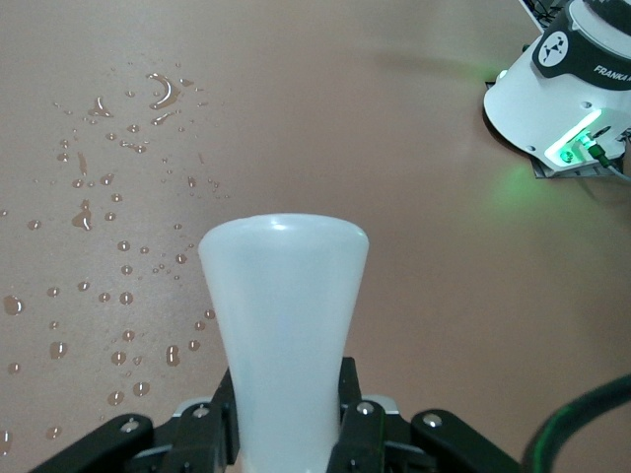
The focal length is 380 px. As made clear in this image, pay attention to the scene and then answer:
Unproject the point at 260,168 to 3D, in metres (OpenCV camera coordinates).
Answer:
(-0.061, -0.074, 0.412)

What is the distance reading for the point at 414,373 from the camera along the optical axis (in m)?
0.342

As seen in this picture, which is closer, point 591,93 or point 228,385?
point 228,385

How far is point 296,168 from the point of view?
1.387ft

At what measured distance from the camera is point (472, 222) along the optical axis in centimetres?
44.4

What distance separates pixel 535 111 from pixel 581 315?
0.253 metres

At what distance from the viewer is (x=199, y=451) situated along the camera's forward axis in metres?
0.093

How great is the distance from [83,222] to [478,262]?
1.300 feet

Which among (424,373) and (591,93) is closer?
(424,373)

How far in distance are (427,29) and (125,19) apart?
45.6cm

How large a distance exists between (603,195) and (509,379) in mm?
333

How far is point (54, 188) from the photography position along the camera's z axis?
1.138 ft

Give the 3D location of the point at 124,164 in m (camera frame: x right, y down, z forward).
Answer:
(-0.191, -0.073, 0.376)

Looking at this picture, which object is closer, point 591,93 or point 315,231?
point 315,231

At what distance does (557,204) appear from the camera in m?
0.493

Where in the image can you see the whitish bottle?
[284,306]

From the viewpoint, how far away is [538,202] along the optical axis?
19.16 inches

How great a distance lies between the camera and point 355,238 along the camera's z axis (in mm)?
141
